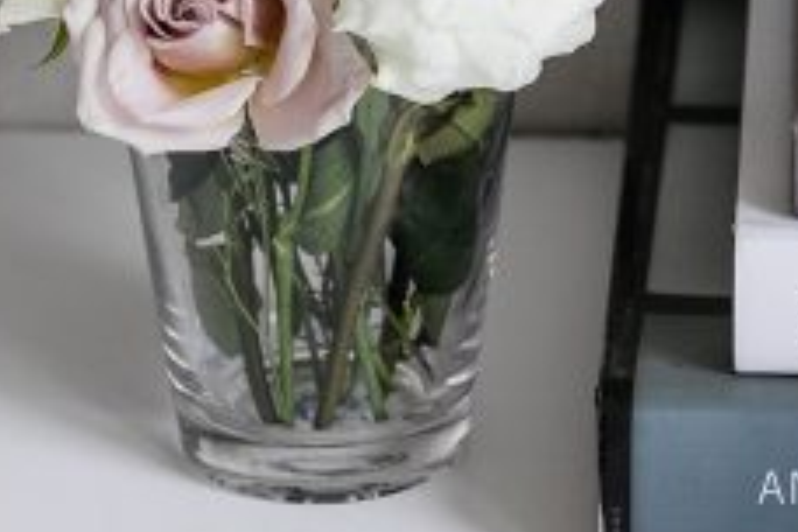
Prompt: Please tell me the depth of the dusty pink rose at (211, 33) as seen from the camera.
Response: 37.9 inches

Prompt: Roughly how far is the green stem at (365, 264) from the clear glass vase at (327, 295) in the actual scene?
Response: 0.5 inches

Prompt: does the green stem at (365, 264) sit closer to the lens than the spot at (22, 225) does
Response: Yes

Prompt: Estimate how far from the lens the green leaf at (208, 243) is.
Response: 40.4 inches

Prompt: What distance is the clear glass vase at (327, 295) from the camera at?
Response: 40.4 inches

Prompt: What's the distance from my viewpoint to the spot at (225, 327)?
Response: 40.6 inches

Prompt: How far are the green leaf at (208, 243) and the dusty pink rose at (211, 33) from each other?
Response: 3.3 inches

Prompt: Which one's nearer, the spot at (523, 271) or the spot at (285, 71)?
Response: The spot at (285, 71)

